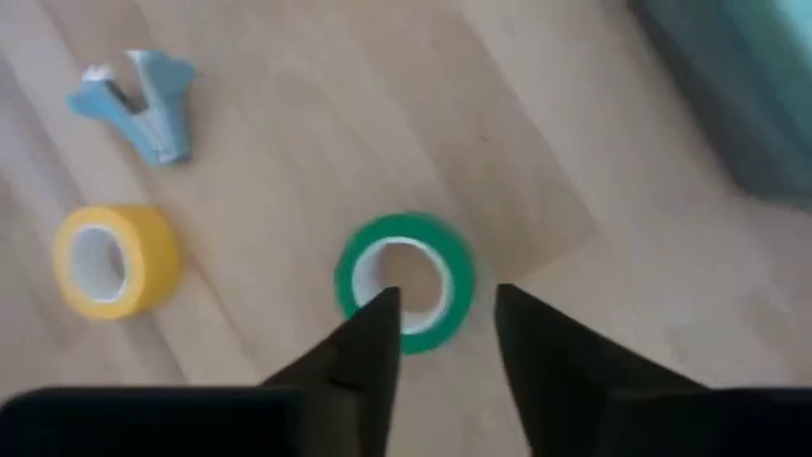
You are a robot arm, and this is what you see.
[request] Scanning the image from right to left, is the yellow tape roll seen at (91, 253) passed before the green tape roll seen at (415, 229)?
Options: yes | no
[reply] no
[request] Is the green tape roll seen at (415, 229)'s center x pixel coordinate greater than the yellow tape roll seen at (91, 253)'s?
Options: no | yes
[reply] yes
